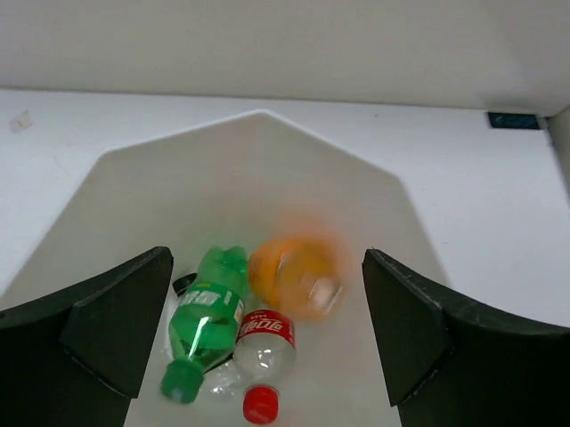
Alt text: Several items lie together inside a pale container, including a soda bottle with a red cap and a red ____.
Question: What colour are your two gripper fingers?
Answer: Black

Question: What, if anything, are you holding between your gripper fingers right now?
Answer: Nothing

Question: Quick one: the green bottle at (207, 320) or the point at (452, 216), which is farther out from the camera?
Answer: The point at (452, 216).

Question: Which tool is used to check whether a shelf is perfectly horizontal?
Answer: A spirit level

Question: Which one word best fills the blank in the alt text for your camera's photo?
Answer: label

